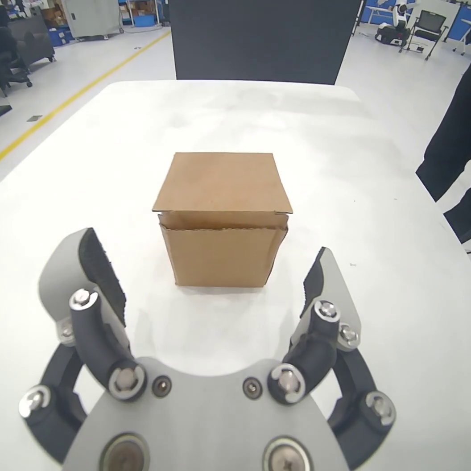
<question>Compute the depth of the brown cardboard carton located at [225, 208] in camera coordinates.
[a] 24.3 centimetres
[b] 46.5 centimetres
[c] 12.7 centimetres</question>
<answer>c</answer>
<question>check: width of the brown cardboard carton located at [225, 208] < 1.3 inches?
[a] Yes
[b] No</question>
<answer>b</answer>
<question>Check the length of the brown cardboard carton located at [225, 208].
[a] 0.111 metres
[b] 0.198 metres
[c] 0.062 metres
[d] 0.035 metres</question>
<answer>a</answer>
